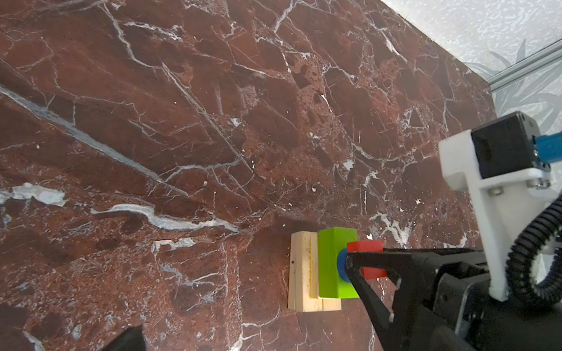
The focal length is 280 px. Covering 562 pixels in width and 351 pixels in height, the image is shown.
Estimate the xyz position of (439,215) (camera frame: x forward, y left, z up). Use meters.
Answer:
(0.493, -0.285, -0.067)

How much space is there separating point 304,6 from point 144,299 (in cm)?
43.6

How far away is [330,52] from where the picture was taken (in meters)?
0.455

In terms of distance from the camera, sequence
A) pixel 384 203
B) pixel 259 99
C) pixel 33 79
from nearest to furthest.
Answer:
pixel 33 79 → pixel 259 99 → pixel 384 203

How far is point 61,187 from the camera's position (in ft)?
0.759

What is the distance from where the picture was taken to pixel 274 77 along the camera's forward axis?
379 mm

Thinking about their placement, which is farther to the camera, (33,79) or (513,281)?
(33,79)

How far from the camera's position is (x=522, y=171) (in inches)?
5.53

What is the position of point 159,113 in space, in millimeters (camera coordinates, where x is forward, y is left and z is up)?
(288, 120, 57)

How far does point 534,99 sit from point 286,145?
0.787m

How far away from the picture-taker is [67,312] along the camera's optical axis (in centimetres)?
21.1

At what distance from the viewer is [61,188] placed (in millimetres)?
232

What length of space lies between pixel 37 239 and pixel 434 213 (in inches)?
20.72

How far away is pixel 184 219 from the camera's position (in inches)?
10.69

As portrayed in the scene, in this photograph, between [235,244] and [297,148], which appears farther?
[297,148]

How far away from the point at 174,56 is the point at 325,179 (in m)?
0.224

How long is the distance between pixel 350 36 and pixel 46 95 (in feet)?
1.439

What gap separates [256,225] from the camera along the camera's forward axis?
1.010 feet

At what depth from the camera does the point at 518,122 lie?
0.145 m

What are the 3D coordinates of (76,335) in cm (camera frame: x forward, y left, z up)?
(21.0, 15.1, -11.1)

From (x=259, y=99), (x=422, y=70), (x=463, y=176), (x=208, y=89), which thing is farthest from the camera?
(x=422, y=70)

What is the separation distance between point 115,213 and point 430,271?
0.243 meters

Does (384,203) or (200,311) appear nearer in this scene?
(200,311)
